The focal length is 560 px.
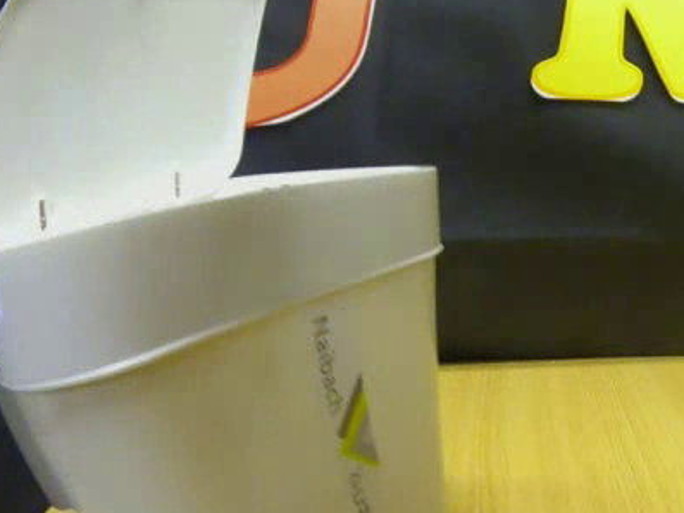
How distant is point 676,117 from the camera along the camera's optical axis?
476mm

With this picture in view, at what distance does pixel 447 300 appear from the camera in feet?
1.94

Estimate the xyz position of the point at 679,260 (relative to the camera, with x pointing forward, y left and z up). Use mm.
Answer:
(515, -357, 7)

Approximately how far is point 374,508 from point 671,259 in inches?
18.51

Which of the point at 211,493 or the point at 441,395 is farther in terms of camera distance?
the point at 441,395

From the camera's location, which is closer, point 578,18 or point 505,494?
point 505,494

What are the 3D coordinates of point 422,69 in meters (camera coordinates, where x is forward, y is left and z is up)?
(0.541, -0.061, 0.217)

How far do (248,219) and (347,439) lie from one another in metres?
0.10

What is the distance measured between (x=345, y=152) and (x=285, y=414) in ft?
1.41

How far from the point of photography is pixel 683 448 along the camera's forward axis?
38.5cm

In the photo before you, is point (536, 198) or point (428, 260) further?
point (536, 198)

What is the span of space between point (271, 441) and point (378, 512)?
0.265 ft

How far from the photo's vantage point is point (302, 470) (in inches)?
7.30

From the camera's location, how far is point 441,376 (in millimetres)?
623

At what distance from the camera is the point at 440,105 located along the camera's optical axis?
1.776 ft

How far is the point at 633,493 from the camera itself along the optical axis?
0.34 metres

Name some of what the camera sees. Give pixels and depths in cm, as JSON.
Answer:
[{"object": "white garbage bin", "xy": [230, 448], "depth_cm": 16.3}]

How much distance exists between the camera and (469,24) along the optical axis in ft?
1.72
